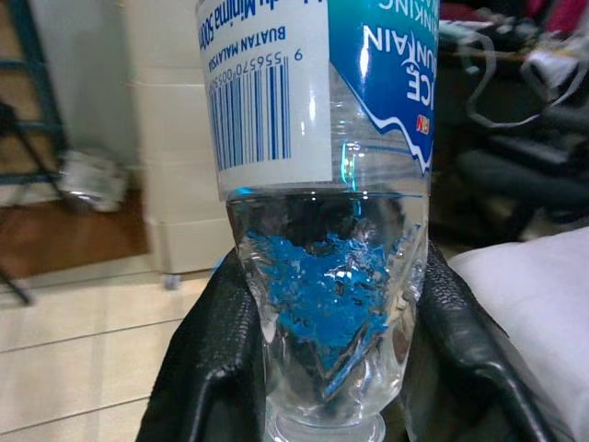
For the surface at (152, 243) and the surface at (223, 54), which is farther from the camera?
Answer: surface at (152, 243)
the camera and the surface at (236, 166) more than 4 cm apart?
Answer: Yes
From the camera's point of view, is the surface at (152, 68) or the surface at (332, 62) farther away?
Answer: surface at (152, 68)
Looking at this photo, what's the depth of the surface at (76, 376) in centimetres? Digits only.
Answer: 81.8
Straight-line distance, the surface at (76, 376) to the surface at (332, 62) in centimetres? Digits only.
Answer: 97.4
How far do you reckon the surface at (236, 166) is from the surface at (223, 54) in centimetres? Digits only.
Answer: 1.9
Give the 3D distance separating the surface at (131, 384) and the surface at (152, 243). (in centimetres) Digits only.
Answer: 33.9
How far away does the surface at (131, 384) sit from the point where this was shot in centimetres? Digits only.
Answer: 81.7
